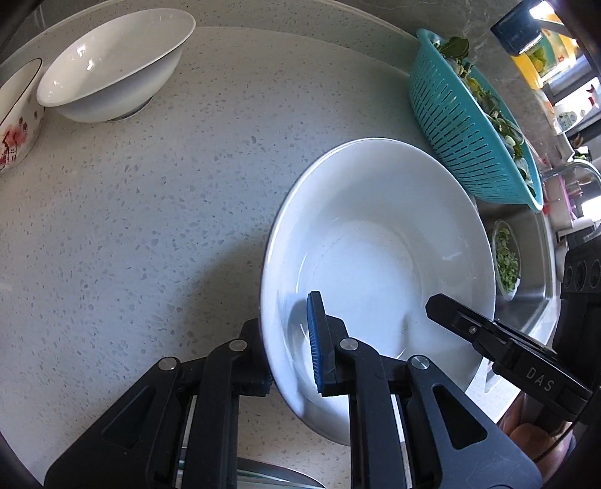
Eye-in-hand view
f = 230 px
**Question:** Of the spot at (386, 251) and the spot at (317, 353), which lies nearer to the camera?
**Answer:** The spot at (317, 353).

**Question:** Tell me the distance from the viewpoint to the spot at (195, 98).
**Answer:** About 15.6 cm.

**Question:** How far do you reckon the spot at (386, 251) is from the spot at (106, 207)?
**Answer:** About 20.6 cm.

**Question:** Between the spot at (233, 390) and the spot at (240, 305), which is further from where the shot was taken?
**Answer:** The spot at (240, 305).

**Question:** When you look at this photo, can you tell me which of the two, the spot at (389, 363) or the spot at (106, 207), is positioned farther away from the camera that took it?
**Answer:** The spot at (106, 207).

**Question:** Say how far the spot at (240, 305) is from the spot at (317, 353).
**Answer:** About 7.6 cm.

